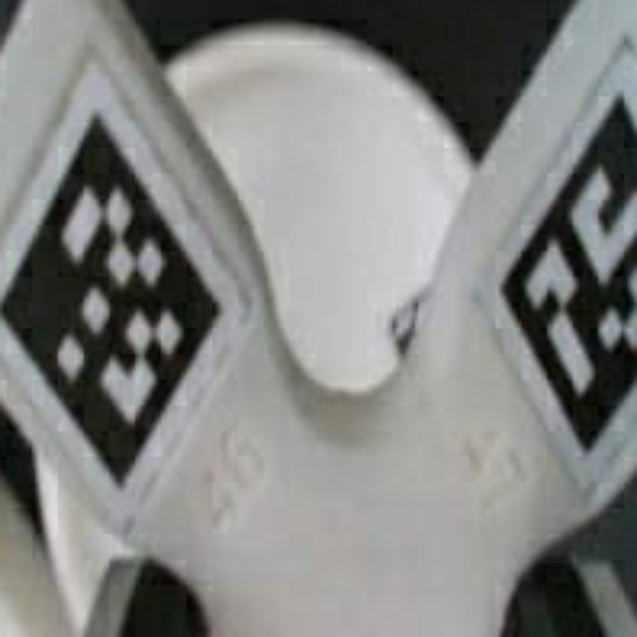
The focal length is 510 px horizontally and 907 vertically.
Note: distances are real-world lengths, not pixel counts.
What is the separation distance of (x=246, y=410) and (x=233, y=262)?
11 millimetres

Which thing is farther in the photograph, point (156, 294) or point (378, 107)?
point (378, 107)

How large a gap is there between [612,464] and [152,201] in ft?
0.20

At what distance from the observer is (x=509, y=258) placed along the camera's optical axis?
0.06 m

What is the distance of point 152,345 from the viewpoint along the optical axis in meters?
0.06

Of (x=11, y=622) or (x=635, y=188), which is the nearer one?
(x=635, y=188)

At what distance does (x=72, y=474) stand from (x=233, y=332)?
0.02m

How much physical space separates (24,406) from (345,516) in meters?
0.04

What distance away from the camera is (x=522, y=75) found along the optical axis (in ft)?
0.65

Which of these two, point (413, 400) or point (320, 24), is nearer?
point (413, 400)

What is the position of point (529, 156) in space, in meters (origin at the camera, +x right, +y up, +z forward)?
(0.025, 0.011, 0.060)

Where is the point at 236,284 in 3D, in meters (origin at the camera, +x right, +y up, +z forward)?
(-0.010, 0.002, 0.063)

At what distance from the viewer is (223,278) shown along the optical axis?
0.06m

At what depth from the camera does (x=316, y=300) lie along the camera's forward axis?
209 millimetres

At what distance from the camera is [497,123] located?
20.2 cm

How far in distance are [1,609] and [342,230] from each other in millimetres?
161

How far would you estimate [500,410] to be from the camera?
0.07m

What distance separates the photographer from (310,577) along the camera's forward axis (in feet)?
0.24

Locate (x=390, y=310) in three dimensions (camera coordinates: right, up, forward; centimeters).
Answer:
(3.0, 0.2, 21.0)

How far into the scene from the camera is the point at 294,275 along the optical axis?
0.679 feet
